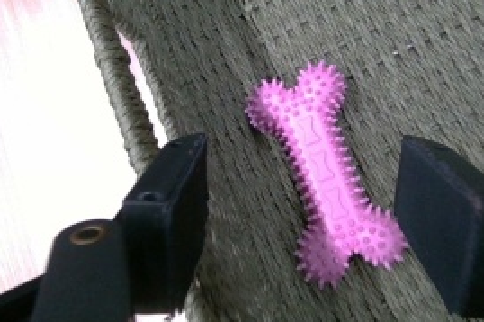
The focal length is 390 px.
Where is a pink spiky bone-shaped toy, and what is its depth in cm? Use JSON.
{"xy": [292, 112], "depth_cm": 21.6}
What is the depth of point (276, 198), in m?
0.234
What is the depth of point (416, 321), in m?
0.209
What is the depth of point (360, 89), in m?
0.242
